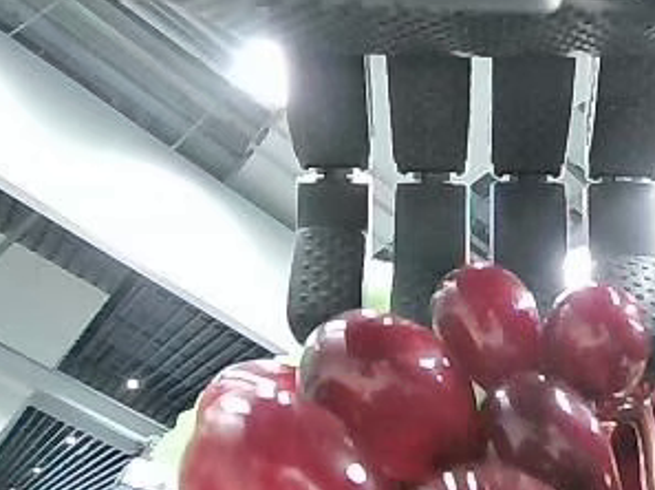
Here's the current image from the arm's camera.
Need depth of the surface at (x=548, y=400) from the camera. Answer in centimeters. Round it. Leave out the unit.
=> 9
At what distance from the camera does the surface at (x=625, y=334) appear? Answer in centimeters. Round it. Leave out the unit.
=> 9
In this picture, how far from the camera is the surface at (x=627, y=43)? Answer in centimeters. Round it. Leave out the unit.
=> 10
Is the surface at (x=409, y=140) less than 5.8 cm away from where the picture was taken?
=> no
